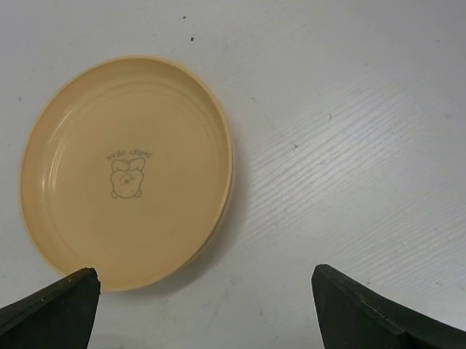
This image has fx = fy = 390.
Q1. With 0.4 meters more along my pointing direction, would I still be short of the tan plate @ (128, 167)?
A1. No.

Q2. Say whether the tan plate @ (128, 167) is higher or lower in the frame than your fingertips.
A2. Higher.

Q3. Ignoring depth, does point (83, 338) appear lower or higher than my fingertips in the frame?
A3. Lower.

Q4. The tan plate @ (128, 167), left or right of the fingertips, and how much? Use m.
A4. 0.072 to the left

